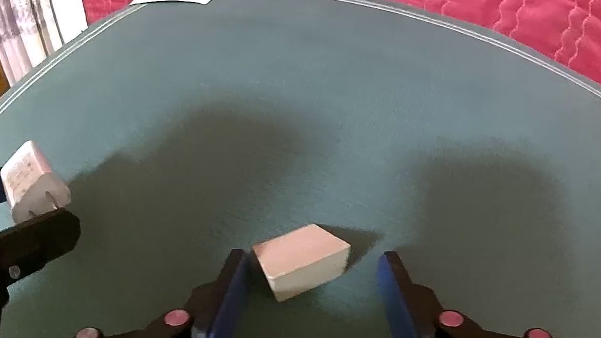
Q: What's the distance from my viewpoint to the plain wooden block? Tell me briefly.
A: 11.2 centimetres, roughly.
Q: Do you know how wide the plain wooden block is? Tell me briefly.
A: Probably around 3.2 centimetres.
